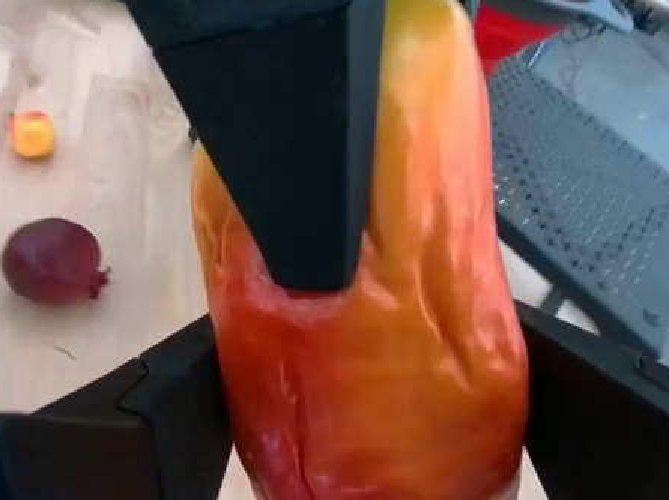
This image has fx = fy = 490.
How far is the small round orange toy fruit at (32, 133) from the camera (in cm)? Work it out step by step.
Actual size ≈ 3.1 cm
Endpoints: (32, 111), (32, 158)
Size in the image = 158 − 111 = 47 px
Depth = focal length × actual size / size in the image = 490 × 3.1 / 47 = 32.3 cm
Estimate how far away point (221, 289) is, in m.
0.079
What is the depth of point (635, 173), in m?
0.353
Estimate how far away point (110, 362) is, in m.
0.265
